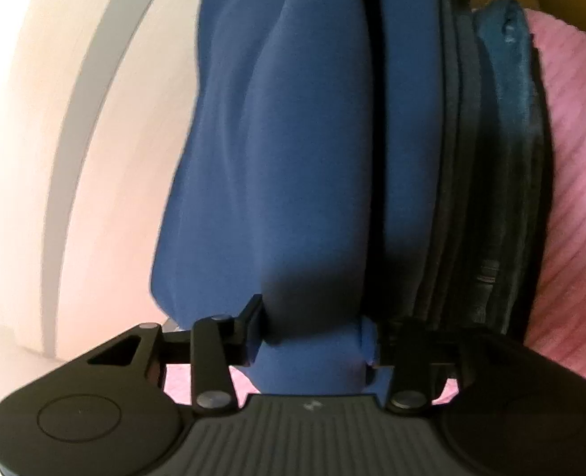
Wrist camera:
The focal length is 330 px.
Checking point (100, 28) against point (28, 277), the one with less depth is point (100, 28).
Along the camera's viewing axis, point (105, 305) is 737mm out.
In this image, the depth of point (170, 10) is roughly 302mm.
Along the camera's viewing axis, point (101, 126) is 402mm out.
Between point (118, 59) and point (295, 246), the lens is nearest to point (295, 246).
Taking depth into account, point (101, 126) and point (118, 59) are 108mm apart.
